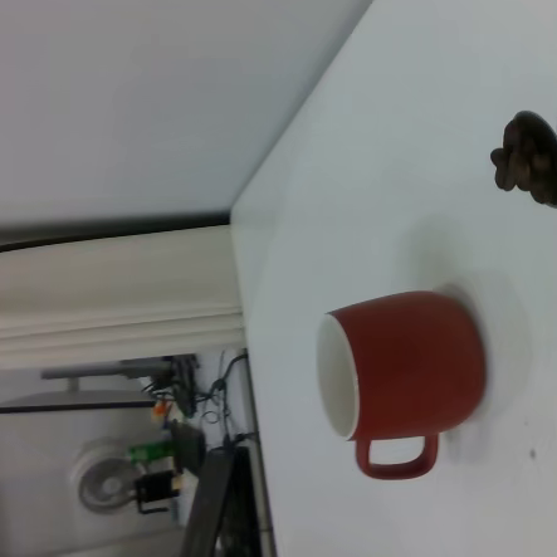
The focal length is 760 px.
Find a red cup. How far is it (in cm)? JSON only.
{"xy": [399, 356], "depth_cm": 44.4}
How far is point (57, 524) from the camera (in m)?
2.770
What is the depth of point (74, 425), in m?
2.812
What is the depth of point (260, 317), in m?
0.970
